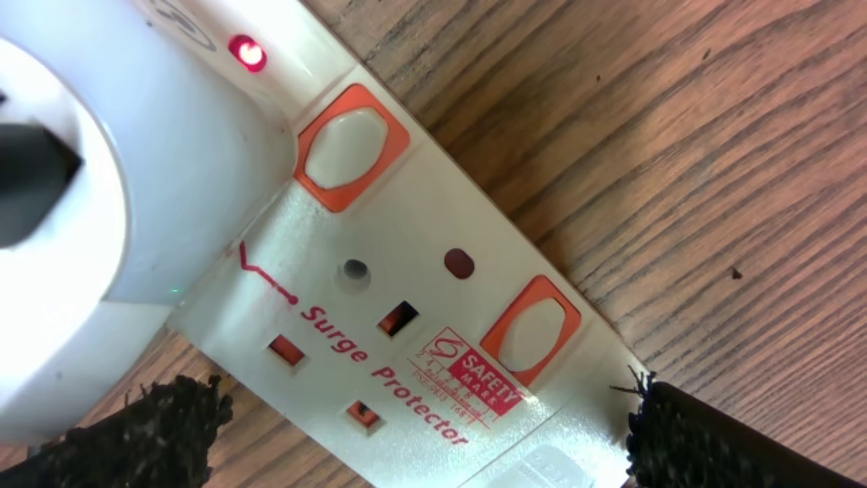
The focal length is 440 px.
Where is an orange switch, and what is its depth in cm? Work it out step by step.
Location: (531, 332)
Endpoints: (502, 365), (562, 295)
Apparent span = √((562 - 502)² + (365 - 295)²) = 92 px
Real span ≈ 2.0 cm
Distance from the camera = focal length · real span / apparent span = 440 · 2.0 / 92 = 9.6 cm
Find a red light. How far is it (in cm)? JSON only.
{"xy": [245, 49], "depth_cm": 7.5}
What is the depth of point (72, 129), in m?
0.05
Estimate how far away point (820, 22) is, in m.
0.10
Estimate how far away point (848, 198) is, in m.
0.11
